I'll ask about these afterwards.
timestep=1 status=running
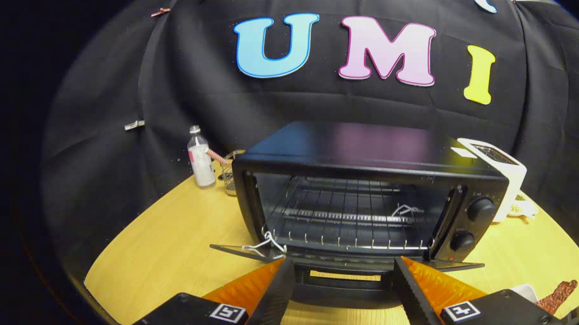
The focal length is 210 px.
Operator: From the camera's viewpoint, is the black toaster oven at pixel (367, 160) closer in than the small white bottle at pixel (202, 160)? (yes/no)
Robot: Yes.
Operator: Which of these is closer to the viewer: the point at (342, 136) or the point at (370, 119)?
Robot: The point at (342, 136).
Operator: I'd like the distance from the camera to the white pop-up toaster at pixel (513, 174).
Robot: 8.8 inches.
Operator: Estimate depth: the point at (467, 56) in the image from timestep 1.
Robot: 19.7 inches.
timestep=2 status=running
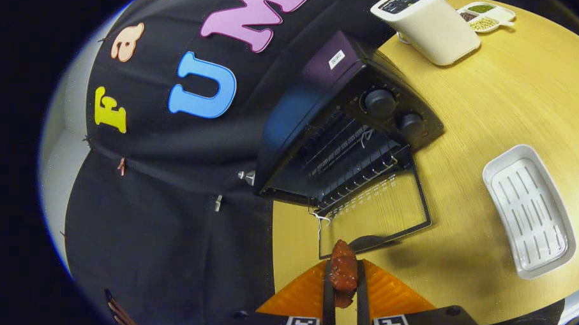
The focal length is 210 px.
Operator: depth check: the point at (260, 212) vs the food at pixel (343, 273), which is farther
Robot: The point at (260, 212).
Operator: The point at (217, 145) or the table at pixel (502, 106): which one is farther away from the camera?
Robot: The point at (217, 145).
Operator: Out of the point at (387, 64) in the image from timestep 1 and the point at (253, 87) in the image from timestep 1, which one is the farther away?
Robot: The point at (253, 87) in the image from timestep 1.
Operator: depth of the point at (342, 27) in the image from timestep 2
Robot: 23.0 inches.
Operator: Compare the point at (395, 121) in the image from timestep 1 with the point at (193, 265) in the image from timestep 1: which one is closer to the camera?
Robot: The point at (193, 265) in the image from timestep 1.
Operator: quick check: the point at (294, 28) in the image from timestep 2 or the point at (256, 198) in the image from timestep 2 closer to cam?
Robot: The point at (294, 28) in the image from timestep 2.
